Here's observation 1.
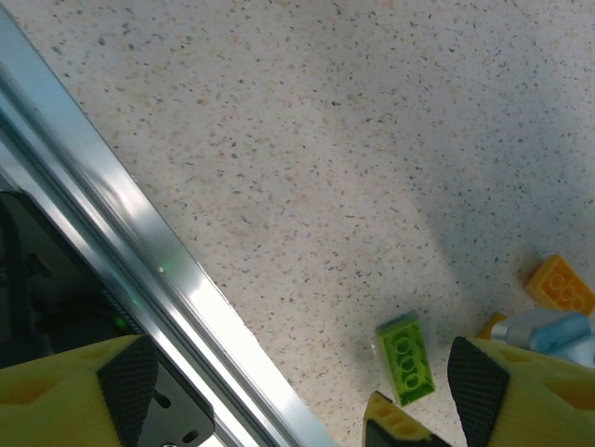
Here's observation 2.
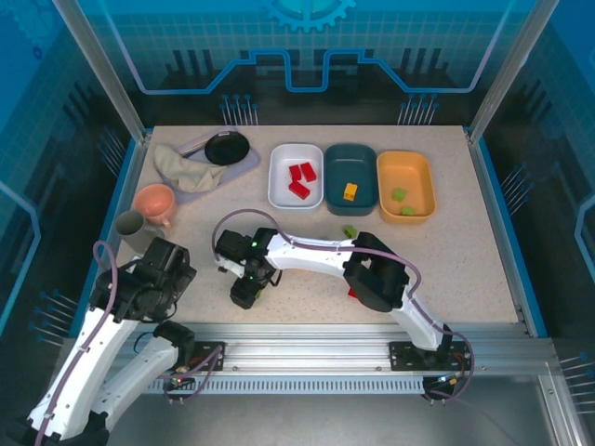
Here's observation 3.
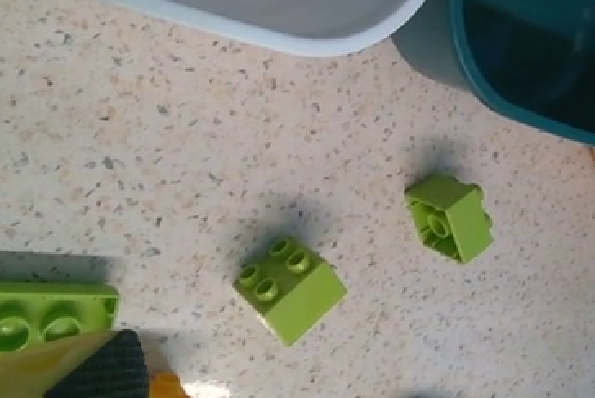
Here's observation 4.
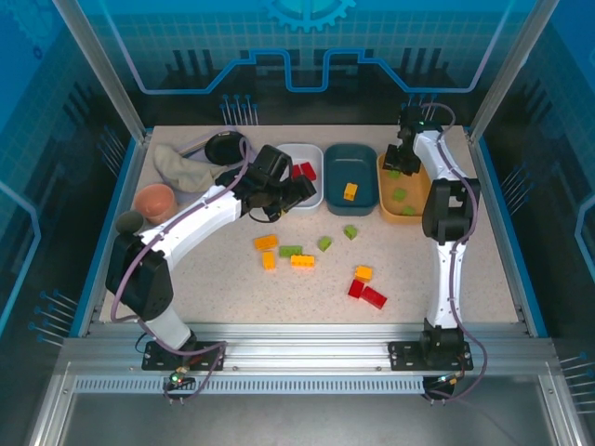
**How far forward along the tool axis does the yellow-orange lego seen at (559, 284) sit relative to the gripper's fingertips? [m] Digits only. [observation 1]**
0.170

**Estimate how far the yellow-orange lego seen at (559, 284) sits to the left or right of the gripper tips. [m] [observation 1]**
right by 0.206

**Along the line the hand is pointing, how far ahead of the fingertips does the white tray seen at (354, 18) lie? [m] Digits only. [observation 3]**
0.133

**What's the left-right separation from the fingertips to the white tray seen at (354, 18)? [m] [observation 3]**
left by 0.014

